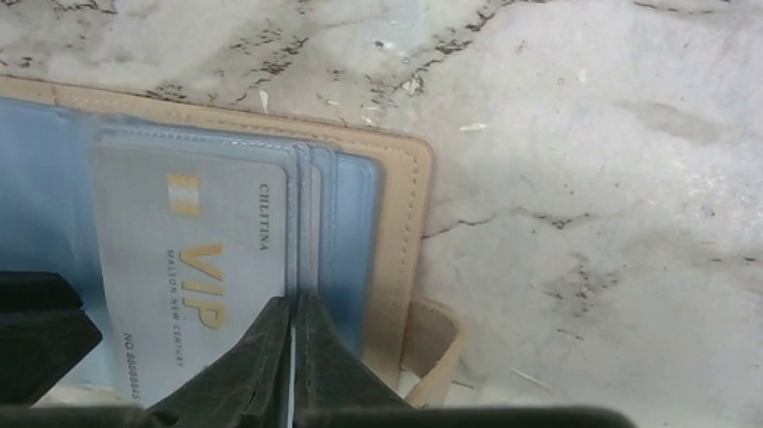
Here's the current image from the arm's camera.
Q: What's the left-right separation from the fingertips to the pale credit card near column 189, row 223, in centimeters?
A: Something like 2.8 cm left.
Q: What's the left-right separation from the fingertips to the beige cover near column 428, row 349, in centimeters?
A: Something like 3.5 cm right.
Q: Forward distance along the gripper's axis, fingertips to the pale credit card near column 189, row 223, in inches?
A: The pale credit card near column 189, row 223 is 0.8 in ahead.
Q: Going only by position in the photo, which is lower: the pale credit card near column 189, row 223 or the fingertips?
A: In the photo, the fingertips appear lower than the pale credit card near column 189, row 223.
